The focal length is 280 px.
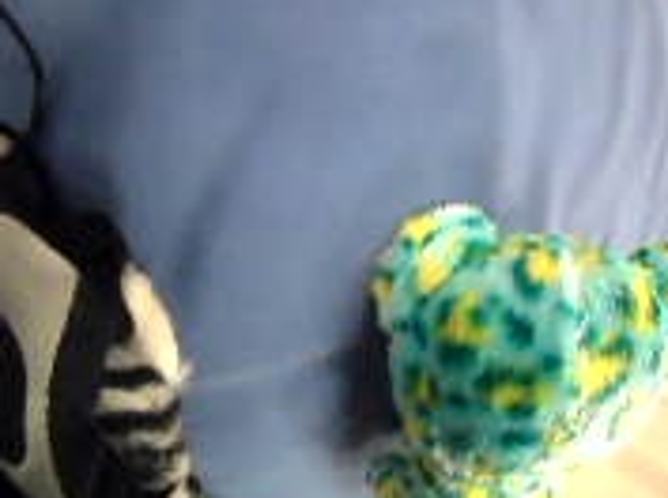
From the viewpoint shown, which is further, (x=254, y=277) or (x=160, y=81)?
(x=254, y=277)

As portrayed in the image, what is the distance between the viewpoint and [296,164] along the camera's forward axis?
56 millimetres

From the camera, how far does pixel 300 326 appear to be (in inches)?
2.86

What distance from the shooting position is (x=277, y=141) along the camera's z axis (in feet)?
0.176

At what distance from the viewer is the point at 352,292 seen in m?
0.070

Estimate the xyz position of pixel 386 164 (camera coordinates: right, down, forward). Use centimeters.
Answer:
(1.1, -1.8, 5.9)

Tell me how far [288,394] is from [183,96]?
0.079 meters

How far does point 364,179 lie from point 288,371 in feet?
0.183

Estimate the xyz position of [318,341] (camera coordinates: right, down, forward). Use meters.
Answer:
(-0.004, 0.024, 0.075)

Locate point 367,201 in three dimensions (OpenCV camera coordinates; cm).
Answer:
(0.7, -1.0, 6.2)

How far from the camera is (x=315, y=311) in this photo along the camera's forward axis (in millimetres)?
71

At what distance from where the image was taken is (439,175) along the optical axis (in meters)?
0.062

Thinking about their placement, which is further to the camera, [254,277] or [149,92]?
[254,277]

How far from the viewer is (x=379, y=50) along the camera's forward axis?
4.8 cm

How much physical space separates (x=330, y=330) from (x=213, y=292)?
0.029 metres

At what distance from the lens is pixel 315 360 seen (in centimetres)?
7.8

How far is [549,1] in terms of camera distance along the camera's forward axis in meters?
0.045

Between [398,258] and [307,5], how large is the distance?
5.7 centimetres

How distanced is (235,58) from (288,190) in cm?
2.7
